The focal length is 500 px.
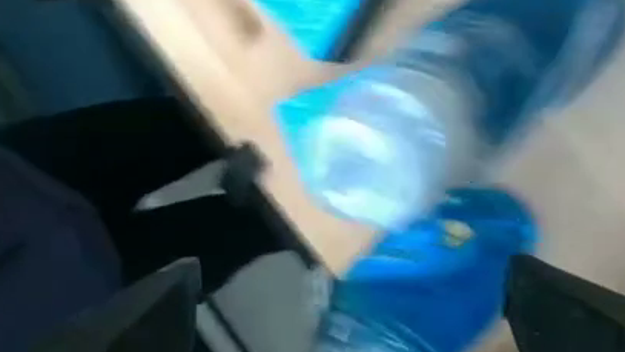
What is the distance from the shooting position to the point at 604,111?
0.671 feet

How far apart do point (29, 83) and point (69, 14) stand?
0.29 metres

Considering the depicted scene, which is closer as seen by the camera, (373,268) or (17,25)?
(373,268)

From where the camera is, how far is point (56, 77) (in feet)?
3.31

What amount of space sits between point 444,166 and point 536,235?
6.65 inches

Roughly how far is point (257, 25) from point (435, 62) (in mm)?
217

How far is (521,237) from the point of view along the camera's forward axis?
0.22 metres

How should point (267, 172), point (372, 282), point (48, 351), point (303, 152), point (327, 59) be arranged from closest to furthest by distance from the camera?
point (48, 351), point (372, 282), point (327, 59), point (303, 152), point (267, 172)

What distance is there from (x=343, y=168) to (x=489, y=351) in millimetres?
235

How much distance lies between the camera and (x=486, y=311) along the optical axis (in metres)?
0.19

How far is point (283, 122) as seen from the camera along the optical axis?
293 mm

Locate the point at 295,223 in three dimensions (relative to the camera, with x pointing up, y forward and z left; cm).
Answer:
(-3.4, 34.8, 1.2)

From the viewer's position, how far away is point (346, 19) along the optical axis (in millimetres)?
244

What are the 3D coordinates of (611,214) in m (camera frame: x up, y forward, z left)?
(-0.017, 0.217, -0.130)

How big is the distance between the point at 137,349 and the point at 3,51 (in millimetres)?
1290

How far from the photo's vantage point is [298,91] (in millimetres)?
300

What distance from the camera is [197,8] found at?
328 millimetres

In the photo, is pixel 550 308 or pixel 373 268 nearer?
pixel 550 308

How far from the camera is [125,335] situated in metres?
0.07

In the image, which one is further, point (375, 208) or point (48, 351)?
point (375, 208)

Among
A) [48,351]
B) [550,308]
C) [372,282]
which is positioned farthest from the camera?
[372,282]

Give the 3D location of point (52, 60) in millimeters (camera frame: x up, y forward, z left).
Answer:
(232, 987, 524)

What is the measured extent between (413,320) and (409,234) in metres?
0.05
